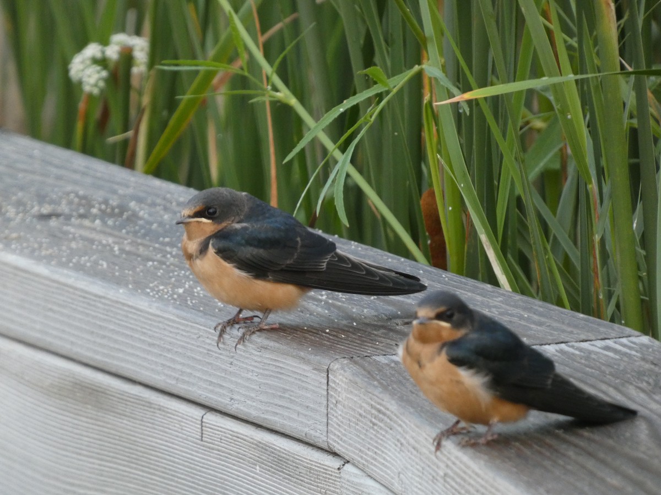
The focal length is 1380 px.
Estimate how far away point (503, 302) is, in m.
0.669
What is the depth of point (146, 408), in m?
0.660
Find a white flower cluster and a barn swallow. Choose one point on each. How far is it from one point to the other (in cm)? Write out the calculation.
White flower cluster: pixel (103, 55), depth ≈ 91.4 cm
Barn swallow: pixel (270, 258), depth ≈ 68.8 cm
Gap in the image plane ≈ 18.0 cm
Depth gap = 91.4 − 68.8 = 22.6 cm
Straight-line distance = √(gap in the image plane² + depth gap²) = √(18.0² + 22.6²) = 28.9 cm
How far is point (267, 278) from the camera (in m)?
0.680
